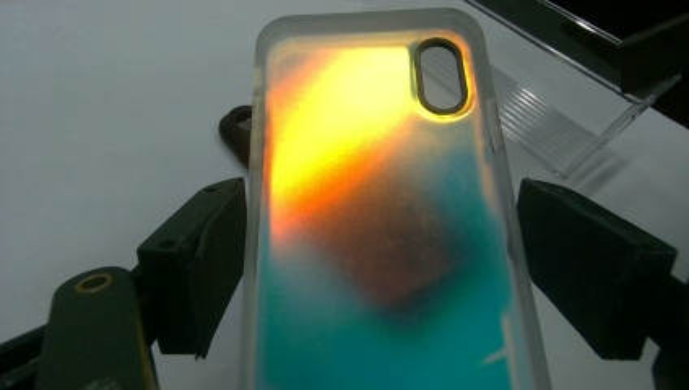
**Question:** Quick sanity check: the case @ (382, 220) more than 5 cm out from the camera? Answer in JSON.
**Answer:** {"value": true}

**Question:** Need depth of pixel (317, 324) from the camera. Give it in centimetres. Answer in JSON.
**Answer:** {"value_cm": 7.7}

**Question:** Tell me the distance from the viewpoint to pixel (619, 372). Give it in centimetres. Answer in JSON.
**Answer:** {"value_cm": 17.6}

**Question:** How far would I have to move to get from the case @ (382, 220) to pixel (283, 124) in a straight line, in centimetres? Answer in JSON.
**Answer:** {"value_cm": 3.6}

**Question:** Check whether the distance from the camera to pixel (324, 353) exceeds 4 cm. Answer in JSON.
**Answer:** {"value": true}

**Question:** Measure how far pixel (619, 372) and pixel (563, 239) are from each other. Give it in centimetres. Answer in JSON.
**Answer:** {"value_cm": 15.4}

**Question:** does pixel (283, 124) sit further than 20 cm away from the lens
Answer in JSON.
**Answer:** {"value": false}

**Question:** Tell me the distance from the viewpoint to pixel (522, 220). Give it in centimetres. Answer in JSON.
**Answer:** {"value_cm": 9.0}

